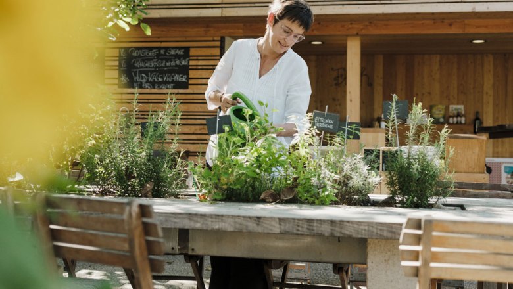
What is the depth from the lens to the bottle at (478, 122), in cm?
989.1
